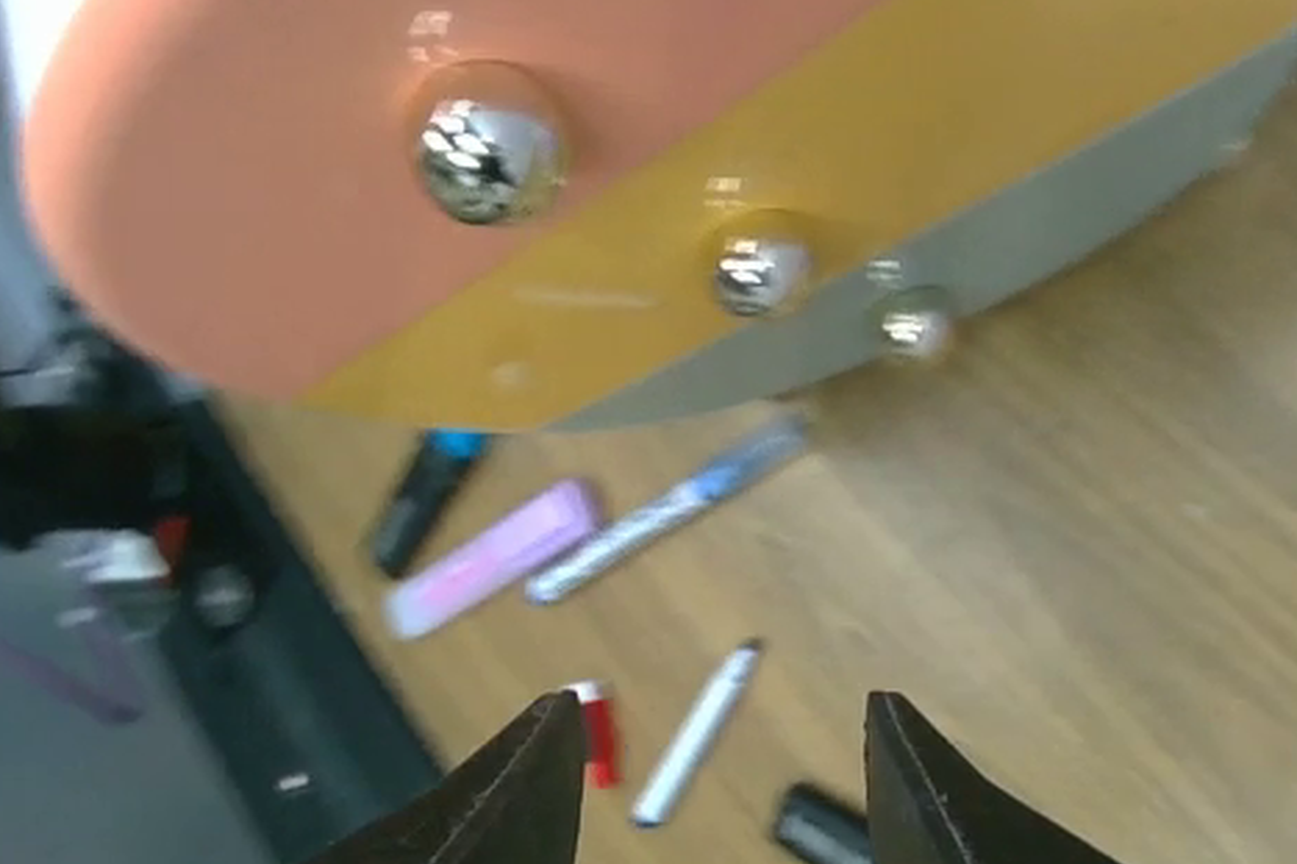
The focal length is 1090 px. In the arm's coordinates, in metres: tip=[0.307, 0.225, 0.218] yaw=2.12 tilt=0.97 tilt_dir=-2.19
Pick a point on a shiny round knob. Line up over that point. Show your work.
Shiny round knob: at (490, 151)
Spot straight below the gripper: (1083, 629)
Offset right in the image ≈ -0.027 m
Offset up in the image ≈ 0.079 m
Image right, in the arm's axes = (cos(yaw), sin(yaw)) = (cos(2.12), sin(2.12)) = (-0.522, 0.853)
Image up, in the arm's axes = (-sin(yaw), cos(yaw)) = (-0.853, -0.522)
Move = offset right × image right + offset up × image up = -0.027 × (-0.522, 0.853) + 0.079 × (-0.853, -0.522) = (-0.053, -0.064) m
New position = tip + move = (0.307, 0.225) + (-0.053, -0.064) = (0.254, 0.161) m
Length of the move = √((-0.053)² + (-0.064)²) = 0.083 m
Lined up to begin with (within 0.02 m)? 0.083 ≥ 0.02, so no
